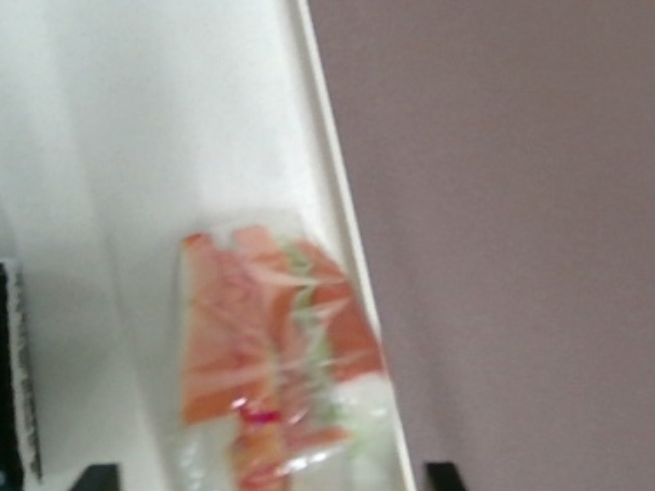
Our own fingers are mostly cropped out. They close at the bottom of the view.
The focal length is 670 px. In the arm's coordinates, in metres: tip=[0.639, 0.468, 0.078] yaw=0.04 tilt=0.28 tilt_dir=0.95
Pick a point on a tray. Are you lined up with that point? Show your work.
Tray: at (35, 49)
Spot straight below the gripper: (261, 443)
Offset right in the image ≈ -0.075 m
Offset up in the image ≈ 0.133 m
Image right, in the arm's axes = (cos(yaw), sin(yaw)) = (cos(0.04), sin(0.04)) = (0.999, 0.040)
Image up, in the arm's axes = (-sin(yaw), cos(yaw)) = (-0.040, 0.999)
Move = offset right × image right + offset up × image up = -0.075 × (0.999, 0.040) + 0.133 × (-0.040, 0.999) = (-0.080, 0.130) m
New position = tip + move = (0.639, 0.468) + (-0.080, 0.130) = (0.559, 0.598) m
Distance to move = √((-0.080)² + 0.130²) = 0.153 m
Lined up (within 0.02 m)? 0.153 ≥ 0.02, so no
